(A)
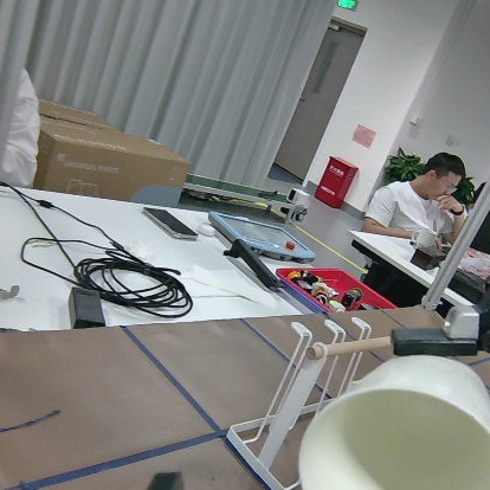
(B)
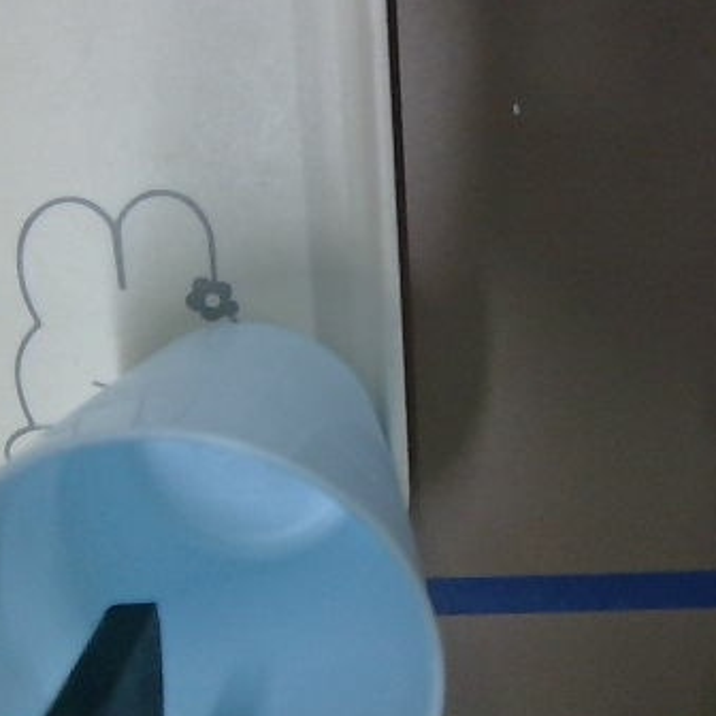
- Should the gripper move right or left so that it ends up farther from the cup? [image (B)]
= right
